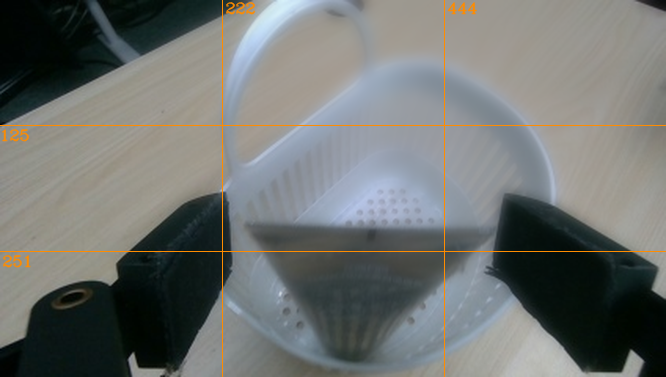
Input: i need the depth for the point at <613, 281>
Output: 2.5 in from the camera.
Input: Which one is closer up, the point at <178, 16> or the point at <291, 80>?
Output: The point at <291, 80> is closer.
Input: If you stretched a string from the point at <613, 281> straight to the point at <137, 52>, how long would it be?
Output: 67.1 in
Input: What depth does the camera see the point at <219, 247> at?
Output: Depth: 3.5 in.
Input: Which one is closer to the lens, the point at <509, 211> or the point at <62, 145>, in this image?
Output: The point at <509, 211> is closer to the camera.
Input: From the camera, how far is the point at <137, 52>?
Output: It's about 55.5 in away.
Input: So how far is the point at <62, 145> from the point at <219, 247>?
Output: Approximately 11.3 in.
